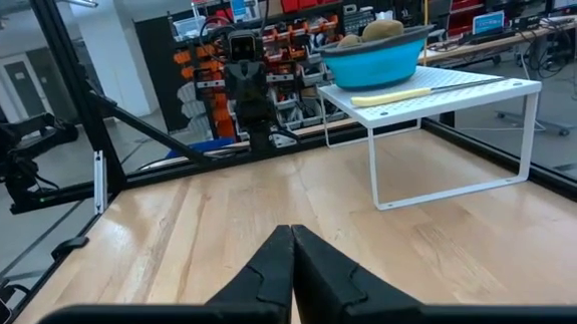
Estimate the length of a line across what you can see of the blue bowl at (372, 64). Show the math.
Real size: about 14.1 cm
Edges: (332, 70), (419, 52)
Size in pixels = sqrt((419 - 332)^2 + (70 - 52)^2) = 89 px
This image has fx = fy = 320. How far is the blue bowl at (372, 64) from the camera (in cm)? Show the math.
Distance = focal length * real size / size in pixels = 320 * 14.1 / 89 = 50.7 cm
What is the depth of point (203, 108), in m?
2.809
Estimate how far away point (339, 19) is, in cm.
221.7
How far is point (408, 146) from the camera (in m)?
0.652
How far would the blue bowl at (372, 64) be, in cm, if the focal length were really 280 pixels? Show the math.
Distance = focal length * real size / size in pixels = 280 * 14.1 / 89 = 44.4 cm
